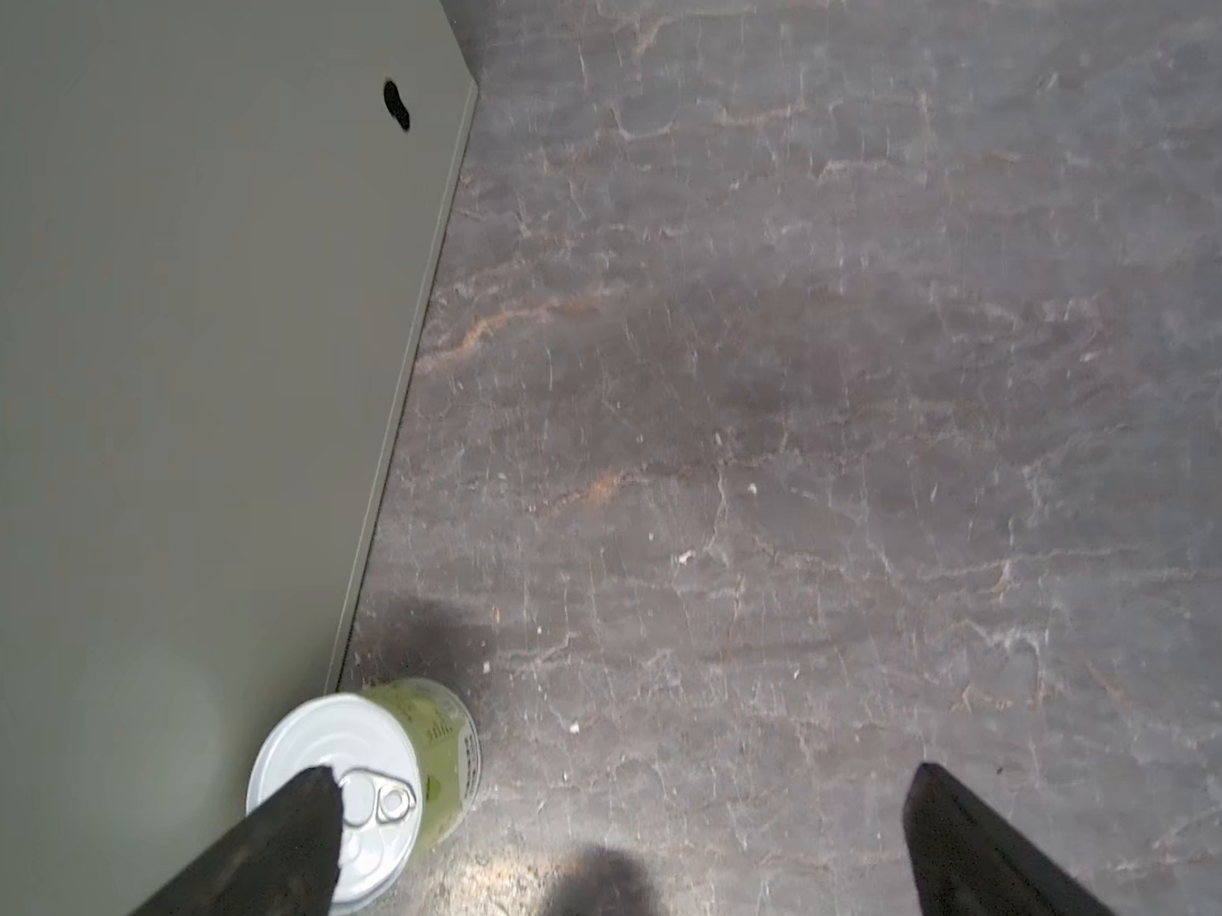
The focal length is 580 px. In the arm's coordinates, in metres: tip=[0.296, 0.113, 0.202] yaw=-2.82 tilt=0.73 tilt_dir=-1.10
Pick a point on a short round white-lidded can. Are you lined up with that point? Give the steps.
Short round white-lidded can: pixel (340, 731)
Going straight down, the gripper lands at: (669, 693)
Error right in the picture ~ -0.131 m
Error up in the picture ~ -0.010 m
Picture right, in the arm's axes = (cos(yaw), sin(yaw)) = (cos(-2.82), sin(-2.82)) = (-0.949, -0.316)
Picture up, in the arm's axes = (-sin(yaw), cos(yaw)) = (0.316, -0.949)
Move = error right * picture right + error up * picture up = -0.131 * (-0.949, -0.316) + (-0.010) * (0.316, -0.949) = (0.121, 0.051) m
Goal = tip + move = (0.296, 0.113) + (0.121, 0.051) = (0.417, 0.164) m
Distance to move = sqrt(0.121**2 + 0.051**2) = 0.131 m
Lined up (within 0.02 m)? 0.131 >= 0.02, so no
